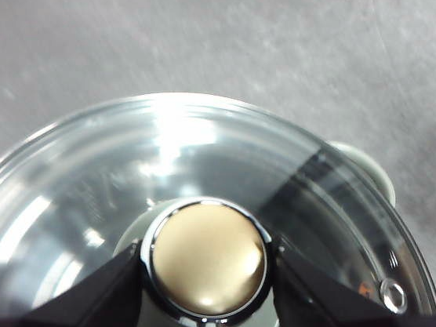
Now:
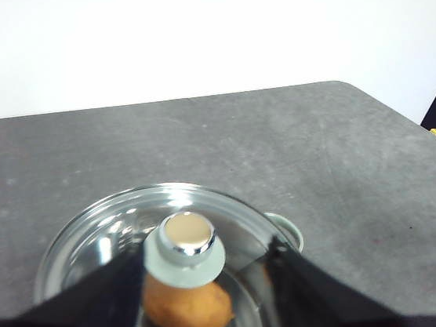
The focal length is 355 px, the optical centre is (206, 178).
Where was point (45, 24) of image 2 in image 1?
out of view
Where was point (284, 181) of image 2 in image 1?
[322, 67]
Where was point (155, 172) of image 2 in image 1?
[139, 68]
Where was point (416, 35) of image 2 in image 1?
out of view
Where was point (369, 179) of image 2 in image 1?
out of view
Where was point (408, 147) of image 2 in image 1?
out of view
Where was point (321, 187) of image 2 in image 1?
[374, 72]
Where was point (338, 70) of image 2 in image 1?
out of view
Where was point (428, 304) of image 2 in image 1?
out of view
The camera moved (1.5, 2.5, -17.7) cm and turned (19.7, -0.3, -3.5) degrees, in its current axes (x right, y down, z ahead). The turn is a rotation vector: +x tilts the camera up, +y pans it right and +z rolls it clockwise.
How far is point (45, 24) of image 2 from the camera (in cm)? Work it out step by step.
Same point in image 1: out of view, so can't triangulate
Depth by eye ≈ 64.1 cm
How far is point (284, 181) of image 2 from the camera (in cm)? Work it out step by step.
Same point in image 1: (322, 67)
Lens distortion: small
Without the rotation = (322, 67) rotated by (-19.7, 0.3, 3.5) degrees = (322, 199)
Disparity in x = 322 - 284 = 38 px
Pixels from centre = 322 - 206 = 116 px
Depth = (focal length * move right - pixels from centre * move ahead) / disparity = (355 * 1.5 - 116 * (-17.7)) / 38 = (532.5 - (-2053.2)) / 38 = 2585.7 / 38 = 68.0 cm
